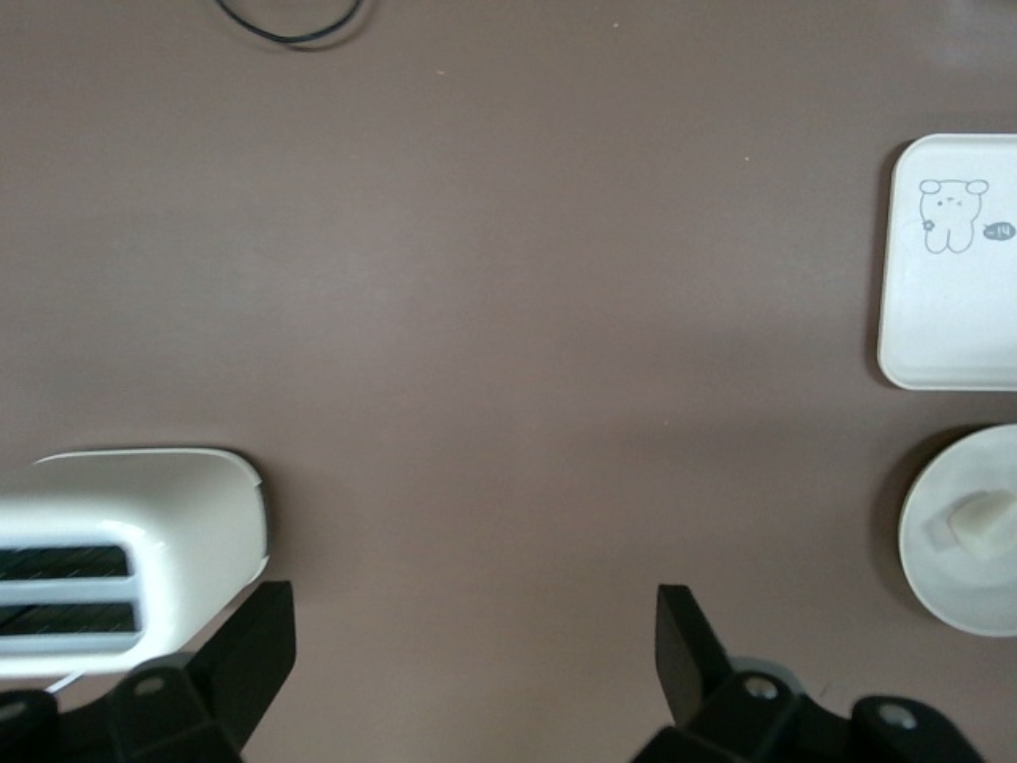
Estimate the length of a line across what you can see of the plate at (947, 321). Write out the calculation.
Physical size ≈ 22.0 cm
Edge pixels: (947, 135), (947, 388)
Size in the image = 388 - 135 = 253 px
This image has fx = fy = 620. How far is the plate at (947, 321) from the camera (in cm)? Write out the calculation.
Distance from the camera = focal length · physical size / size in the image = 620 · 22.0 / 253 = 53.9 cm
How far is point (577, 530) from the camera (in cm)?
57.8
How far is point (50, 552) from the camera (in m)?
0.467
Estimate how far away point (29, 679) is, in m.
0.602
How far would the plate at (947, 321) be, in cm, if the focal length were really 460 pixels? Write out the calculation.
Distance from the camera = focal length · physical size / size in the image = 460 · 22.0 / 253 = 40.0 cm
